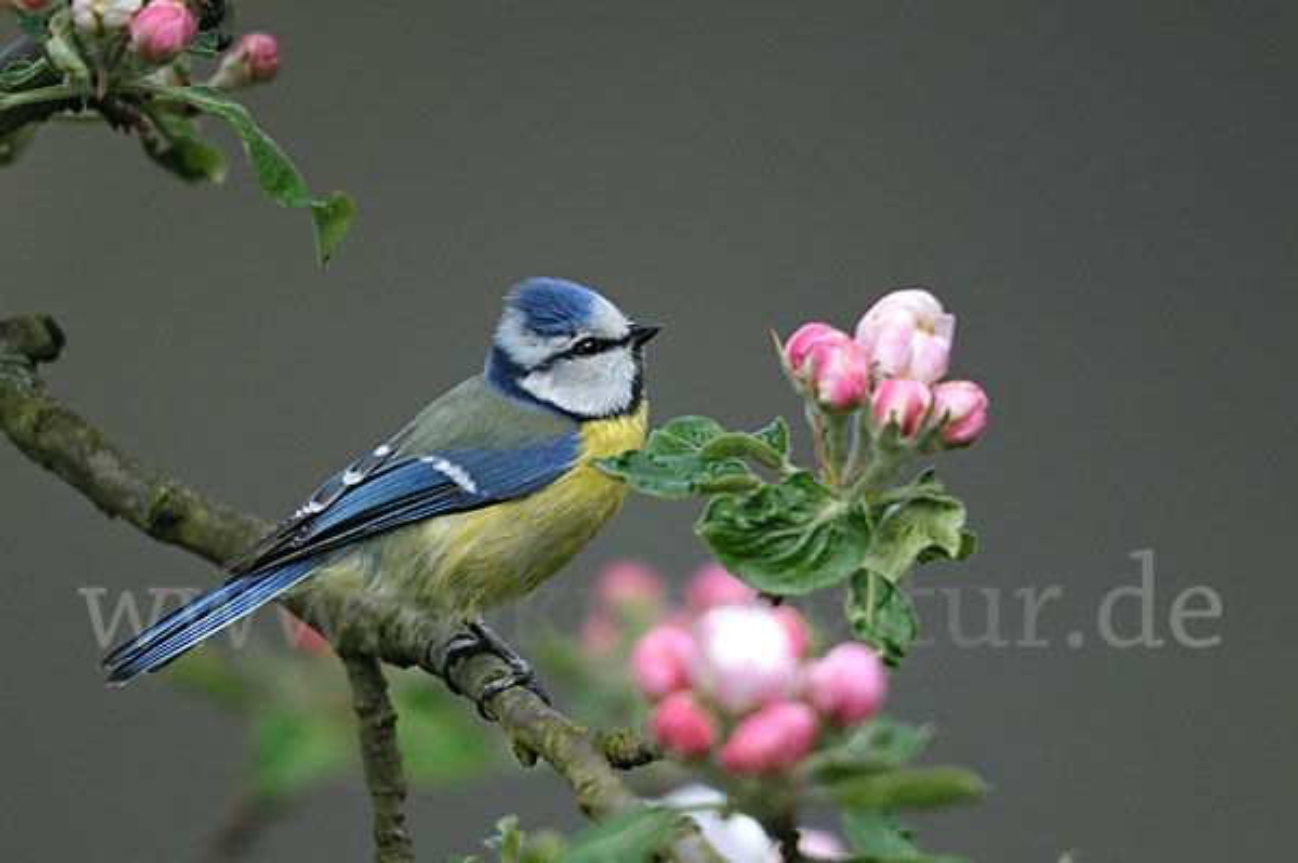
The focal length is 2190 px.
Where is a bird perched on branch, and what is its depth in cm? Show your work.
Pixel: (459, 487)
Edges: (113, 682), (658, 327)
Size in pixels = √((658 − 113)² + (682 − 327)²) = 650 px
True size ≈ 11.3 cm
Depth = focal length × true size / size in pixels = 2190 × 11.3 / 650 = 38.1 cm
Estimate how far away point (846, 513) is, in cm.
25.0
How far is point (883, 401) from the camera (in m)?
0.254
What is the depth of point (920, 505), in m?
0.254
